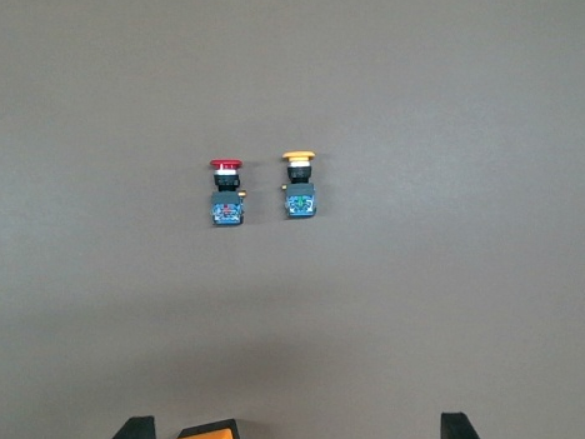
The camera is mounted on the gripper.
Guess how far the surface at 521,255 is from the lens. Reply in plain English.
58.7cm or so.
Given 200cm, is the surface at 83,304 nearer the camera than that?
Yes.
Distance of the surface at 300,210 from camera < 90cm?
Yes.
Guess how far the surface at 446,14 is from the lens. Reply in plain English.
Close to 59.1cm.
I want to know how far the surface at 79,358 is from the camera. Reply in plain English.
I'd say 63.0cm.
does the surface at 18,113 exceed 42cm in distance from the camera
Yes.
